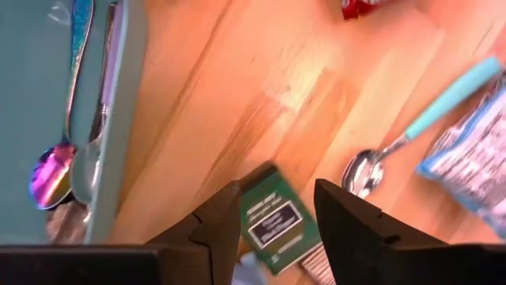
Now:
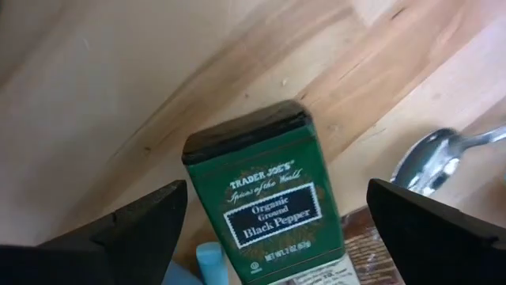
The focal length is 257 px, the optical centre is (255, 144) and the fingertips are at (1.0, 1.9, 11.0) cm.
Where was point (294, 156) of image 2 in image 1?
[275, 189]
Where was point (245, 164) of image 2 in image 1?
[251, 199]
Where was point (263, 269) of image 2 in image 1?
[280, 258]
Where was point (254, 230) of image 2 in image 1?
[267, 236]
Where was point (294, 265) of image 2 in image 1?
[296, 252]
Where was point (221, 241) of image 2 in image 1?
[252, 248]
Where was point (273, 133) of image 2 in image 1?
[262, 179]
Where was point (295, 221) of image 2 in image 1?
[288, 225]
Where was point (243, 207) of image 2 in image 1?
[257, 224]
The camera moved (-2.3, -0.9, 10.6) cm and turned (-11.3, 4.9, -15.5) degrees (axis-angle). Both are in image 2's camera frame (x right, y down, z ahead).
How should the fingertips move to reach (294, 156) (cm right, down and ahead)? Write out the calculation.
Same point in image 1: (275, 189)
Lens distortion: small
With the camera's turn undone = (275, 189) rotated by (11.3, -4.9, 15.5) degrees = (247, 139)
Disparity in x = 247 - 294 = -47 px
Pixels from centre = 247 - 255 = -8 px
Depth = (focal length × move right - pixels from centre × move ahead) / disparity = (257 × (-2.3) - (-8) × 10.6) / (-47) = (-591.1 - (-84.8)) / (-47) = -506.3 / (-47) = 10.8 cm
Right of the camera = (x - centre x) × depth / focal length = (294 - 255) × 10.8 / 257 = 1.6 cm
Down from the camera = (y - centre y) × depth / focal length = (156 - 144) × 10.8 / 257 = 0.5 cm
From the fingertips = (right, down, depth) - fingertips = (1.6, 0.5, 10.8) - (1.0, 1.9, 11.0) = (0.6, -1.4, -0.2) cm
If I closed now, would that point be between the fingertips? maybe
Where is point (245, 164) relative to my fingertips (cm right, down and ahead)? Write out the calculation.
Same point in image 1: (251, 199)
Lens distortion: small
With the camera's turn undone = (251, 199) rotated by (11.3, -4.9, 15.5) degrees = (222, 142)
Disparity in x = 222 - 245 = -23 px
Pixels from centre = 222 - 255 = -33 px
Depth = (focal length × move right - pixels from centre × move ahead) / disparity = (257 × (-2.3) - (-33) × 10.6) / (-23) = (-591.1 - (-349.8)) / (-23) = -241.3 / (-23) = 10.5 cm
Right of the camera = (x - centre x) × depth / focal length = (245 - 255) × 10.5 / 257 = -0.4 cm
Down from the camera = (y - centre y) × depth / focal length = (164 - 144) × 10.5 / 257 = 0.8 cm
From the fingertips = (right, down, depth) - fingertips = (-0.4, 0.8, 10.5) - (1.0, 1.9, 11.0) = (-1.4, -1.1, -0.5) cm
If I closed now, would that point be between the fingertips? maybe
